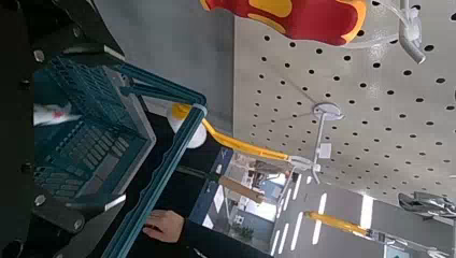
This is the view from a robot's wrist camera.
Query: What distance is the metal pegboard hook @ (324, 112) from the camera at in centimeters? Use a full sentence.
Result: The distance between the lens and the metal pegboard hook @ (324, 112) is 31.1 cm.
